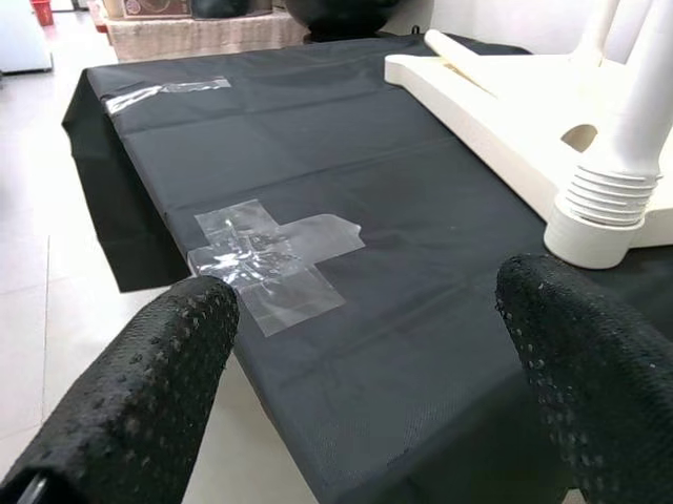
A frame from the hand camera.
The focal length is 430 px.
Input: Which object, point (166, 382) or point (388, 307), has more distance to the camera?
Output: Point (388, 307)
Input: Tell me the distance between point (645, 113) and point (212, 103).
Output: 0.453 meters
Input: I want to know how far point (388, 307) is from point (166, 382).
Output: 0.191 meters
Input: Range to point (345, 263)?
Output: 0.281 meters
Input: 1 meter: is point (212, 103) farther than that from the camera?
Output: No
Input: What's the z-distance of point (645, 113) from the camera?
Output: 0.241 meters
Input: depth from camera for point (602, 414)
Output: 0.066 meters
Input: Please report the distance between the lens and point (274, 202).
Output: 0.342 meters
